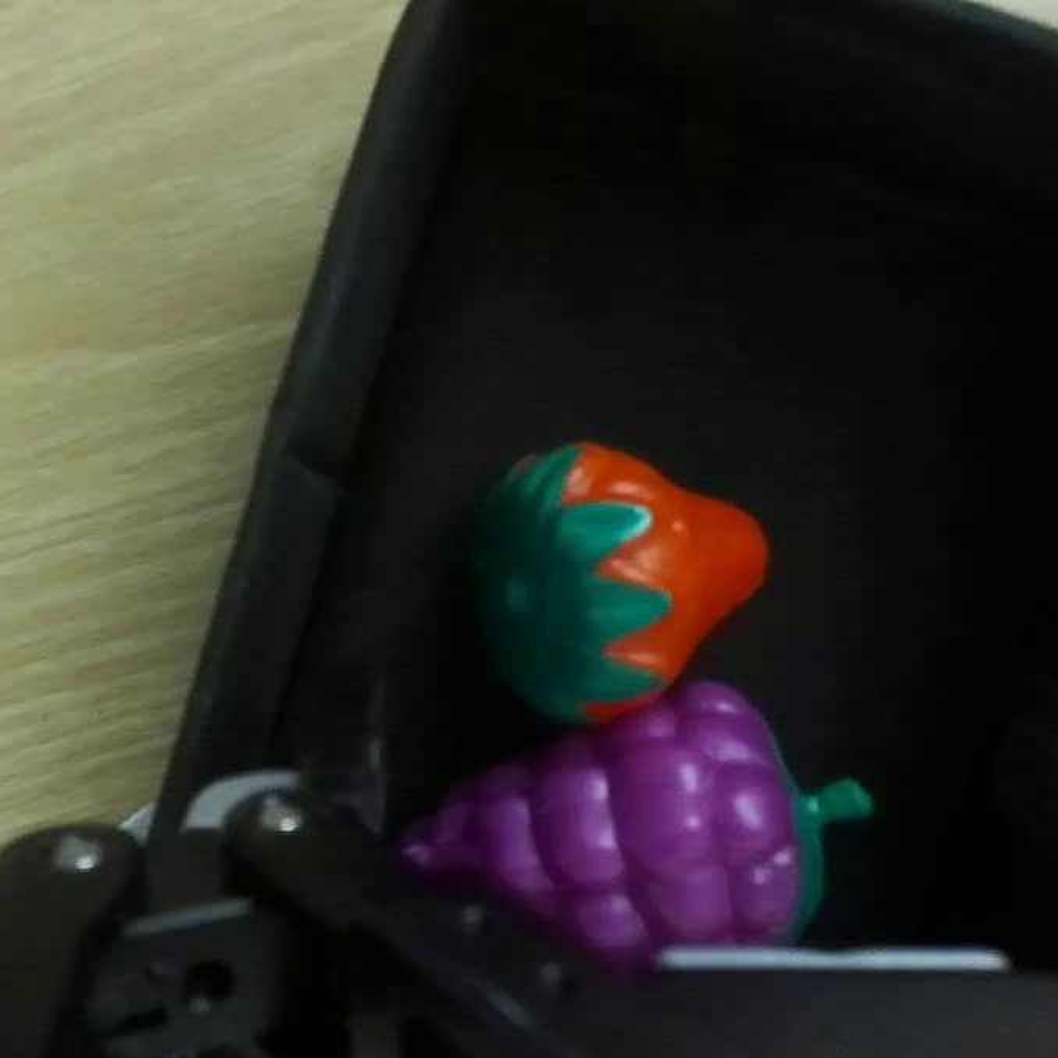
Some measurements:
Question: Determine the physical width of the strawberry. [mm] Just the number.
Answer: 40

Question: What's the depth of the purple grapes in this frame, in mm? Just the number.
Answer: 163

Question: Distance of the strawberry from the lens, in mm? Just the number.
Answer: 165

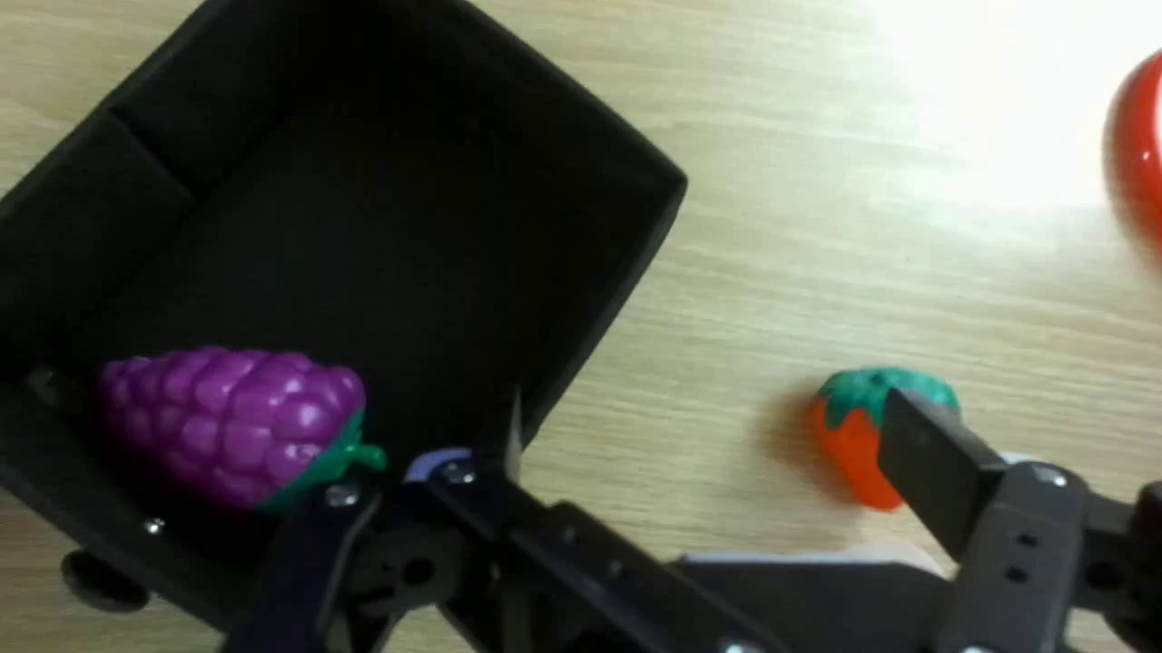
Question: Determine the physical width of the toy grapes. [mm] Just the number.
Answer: 45

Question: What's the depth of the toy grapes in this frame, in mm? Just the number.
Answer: 177

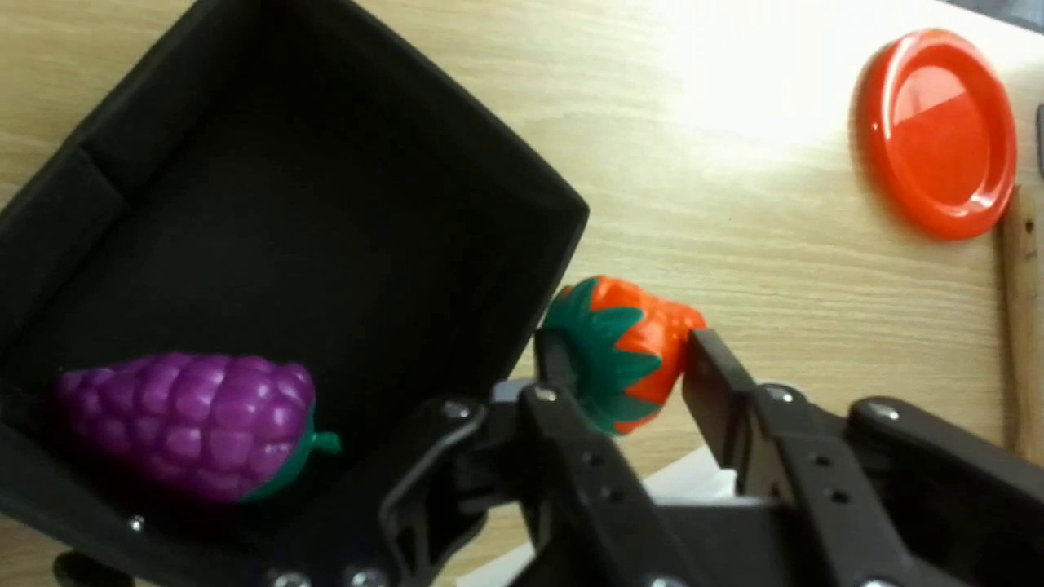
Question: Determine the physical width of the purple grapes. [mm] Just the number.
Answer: 41

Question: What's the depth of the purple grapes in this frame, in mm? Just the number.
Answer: 175

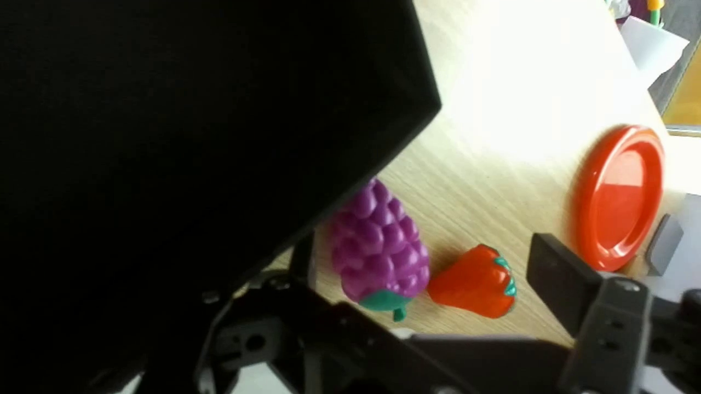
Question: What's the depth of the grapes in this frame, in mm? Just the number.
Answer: 182

